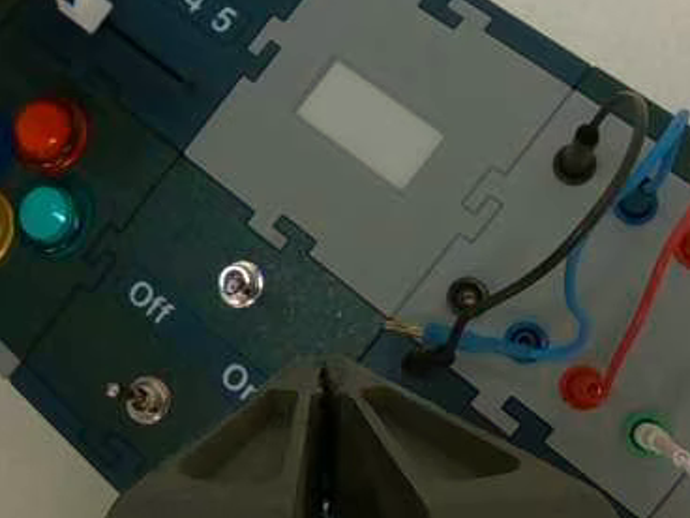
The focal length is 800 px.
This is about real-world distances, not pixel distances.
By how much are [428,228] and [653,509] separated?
0.111 m

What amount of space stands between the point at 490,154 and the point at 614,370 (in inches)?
3.15

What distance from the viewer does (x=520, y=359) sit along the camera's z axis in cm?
25.9

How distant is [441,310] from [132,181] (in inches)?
4.87

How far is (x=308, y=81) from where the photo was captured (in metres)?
0.289

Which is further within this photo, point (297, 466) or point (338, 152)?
point (338, 152)

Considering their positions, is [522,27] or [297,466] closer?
[297,466]

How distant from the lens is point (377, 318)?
0.273m

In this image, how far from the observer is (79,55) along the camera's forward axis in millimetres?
305

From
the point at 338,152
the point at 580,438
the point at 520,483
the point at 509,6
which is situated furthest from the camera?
the point at 509,6

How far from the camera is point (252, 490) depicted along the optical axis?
85 mm

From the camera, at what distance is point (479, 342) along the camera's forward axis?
0.255 m

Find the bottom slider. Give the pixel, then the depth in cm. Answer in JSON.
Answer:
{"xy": [85, 6], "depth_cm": 30.1}

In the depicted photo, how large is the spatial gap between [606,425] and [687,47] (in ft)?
0.605

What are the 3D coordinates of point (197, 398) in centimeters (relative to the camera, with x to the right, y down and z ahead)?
(-5.2, 4.9, 28.0)

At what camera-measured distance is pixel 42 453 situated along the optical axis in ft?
1.236

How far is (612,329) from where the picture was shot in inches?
10.22

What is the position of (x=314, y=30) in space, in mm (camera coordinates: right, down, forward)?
(-12, -84, 291)
